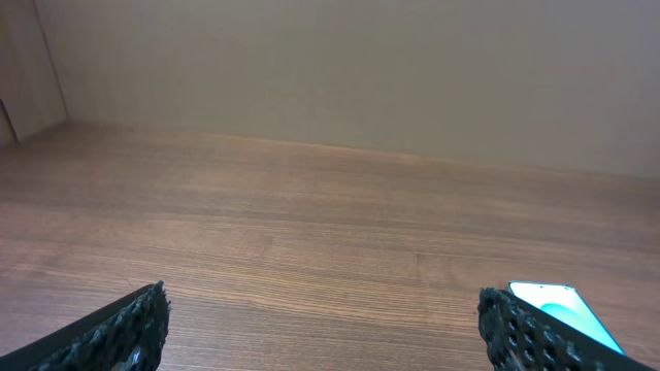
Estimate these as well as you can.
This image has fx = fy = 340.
For alignment with the phone at 555,298, the direction of travel is right.
Counting only the direction the gripper points, the phone at 555,298 is ahead of the jaw tips by 0.18 metres.
